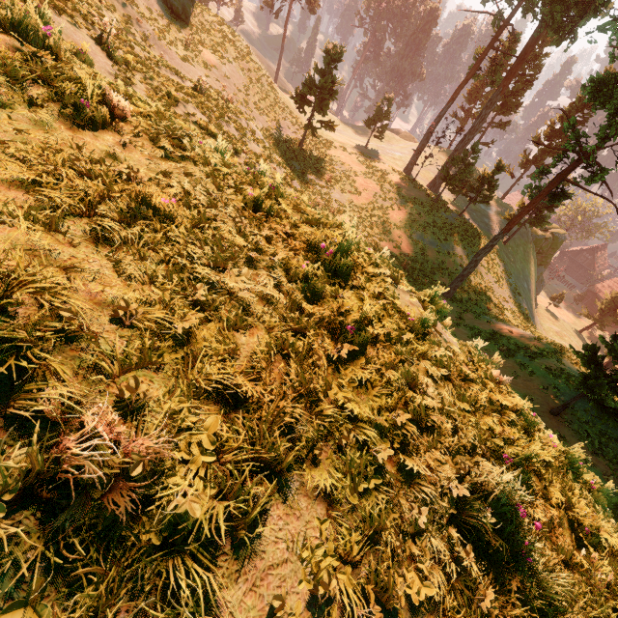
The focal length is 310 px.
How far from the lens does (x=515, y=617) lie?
7.57 feet

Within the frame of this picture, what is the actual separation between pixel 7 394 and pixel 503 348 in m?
22.5

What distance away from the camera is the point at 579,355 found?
13.7 m

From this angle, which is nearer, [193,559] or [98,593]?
[98,593]

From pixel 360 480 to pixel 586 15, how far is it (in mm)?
36175

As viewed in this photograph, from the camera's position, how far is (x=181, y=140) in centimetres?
392

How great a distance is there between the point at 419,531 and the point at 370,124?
42334 mm

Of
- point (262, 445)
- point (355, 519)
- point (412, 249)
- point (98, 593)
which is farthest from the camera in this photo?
point (412, 249)

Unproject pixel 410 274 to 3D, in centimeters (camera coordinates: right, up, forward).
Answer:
(800, 269, 2427)

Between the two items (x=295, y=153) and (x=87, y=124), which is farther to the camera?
(x=295, y=153)

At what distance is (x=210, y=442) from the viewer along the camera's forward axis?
1491mm

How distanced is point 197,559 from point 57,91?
13.0 ft

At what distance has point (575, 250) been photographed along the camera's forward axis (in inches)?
2945

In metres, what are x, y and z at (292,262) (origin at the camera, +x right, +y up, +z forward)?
(-0.17, 0.48, 3.13)

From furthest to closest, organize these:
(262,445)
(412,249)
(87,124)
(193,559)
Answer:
1. (412,249)
2. (87,124)
3. (262,445)
4. (193,559)

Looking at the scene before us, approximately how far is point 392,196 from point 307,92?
12035mm

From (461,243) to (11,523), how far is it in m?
33.6

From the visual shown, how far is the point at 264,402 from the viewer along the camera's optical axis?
6.25 ft

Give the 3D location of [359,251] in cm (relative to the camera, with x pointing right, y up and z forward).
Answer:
(74, 83, 448)

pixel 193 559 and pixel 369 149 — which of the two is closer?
pixel 193 559

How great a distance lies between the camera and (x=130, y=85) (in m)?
9.55

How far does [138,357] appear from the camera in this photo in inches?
60.7

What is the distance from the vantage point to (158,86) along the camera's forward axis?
11125 mm
